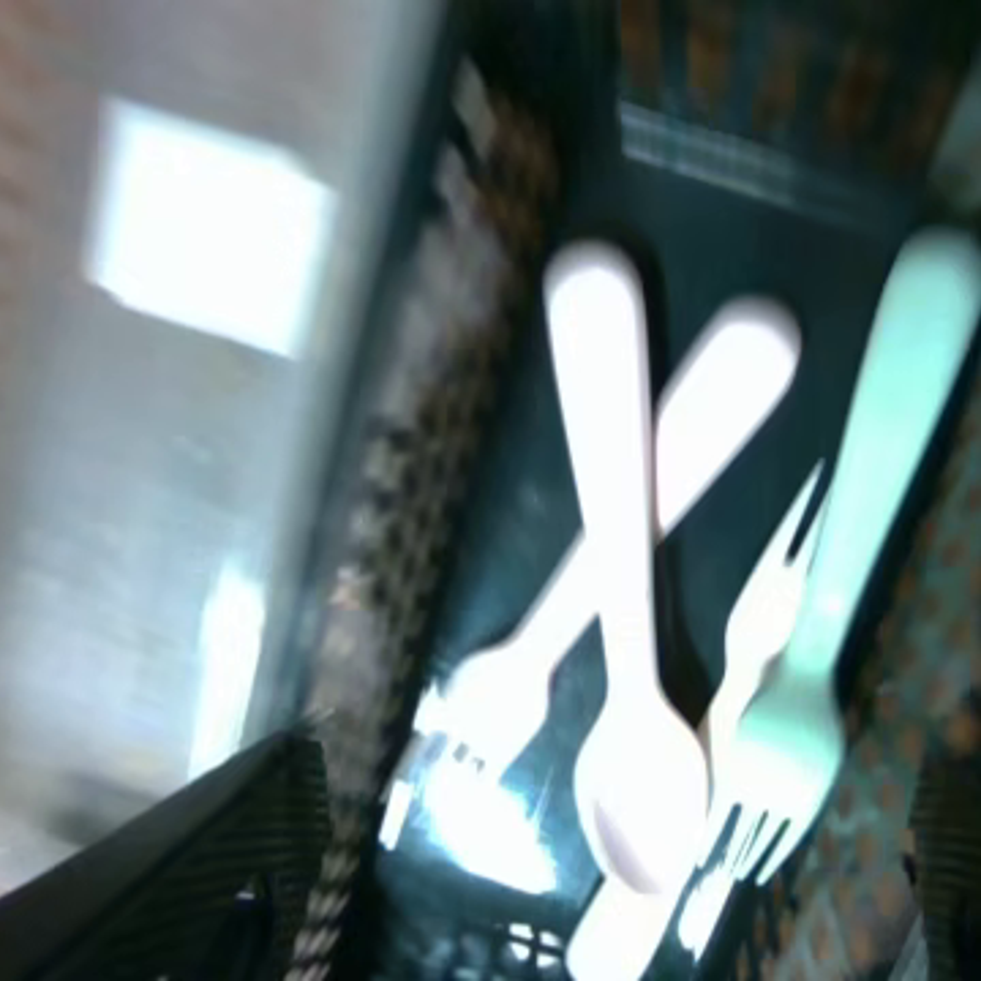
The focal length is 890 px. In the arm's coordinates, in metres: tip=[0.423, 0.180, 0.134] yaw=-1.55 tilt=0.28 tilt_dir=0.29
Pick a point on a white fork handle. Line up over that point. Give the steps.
White fork handle: pixel (726, 385)
Where the gripper would land: (653, 546)
Offset right in the image ~ 0.018 m
Offset up in the image ~ 0.040 m
Image right, in the arm's axes = (cos(yaw), sin(yaw)) = (cos(-1.55), sin(-1.55)) = (0.021, -1.000)
Image up, in the arm's axes = (-sin(yaw), cos(yaw)) = (1.000, 0.021)
Move = offset right * image right + offset up * image up = 0.018 * (0.021, -1.000) + 0.040 * (1.000, 0.021) = (0.040, -0.017) m
New position = tip + move = (0.423, 0.180) + (0.040, -0.017) = (0.463, 0.163) m
Distance to move = sqrt(0.040**2 + (-0.017)**2) = 0.043 m
Lined up before moving (within 0.02 m)? 0.043 >= 0.02, so no
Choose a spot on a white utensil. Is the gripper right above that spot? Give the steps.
White utensil: pixel (641, 761)
Where the gripper would land: (653, 546)
Offset right in the image ~ -0.002 m
Offset up in the image ~ -0.056 m
Image right, in the arm's axes = (cos(yaw), sin(yaw)) = (cos(-1.55), sin(-1.55)) = (0.021, -1.000)
Image up, in the arm's axes = (-sin(yaw), cos(yaw)) = (1.000, 0.021)
Move = offset right * image right + offset up * image up = -0.002 * (0.021, -1.000) + (-0.056) * (1.000, 0.021) = (-0.056, 0.001) m
New position = tip + move = (0.423, 0.180) + (-0.056, 0.001) = (0.367, 0.181) m
Distance to move = sqrt((-0.056)**2 + 0.001**2) = 0.056 m
Lined up (within 0.02 m)? 0.056 >= 0.02, so no
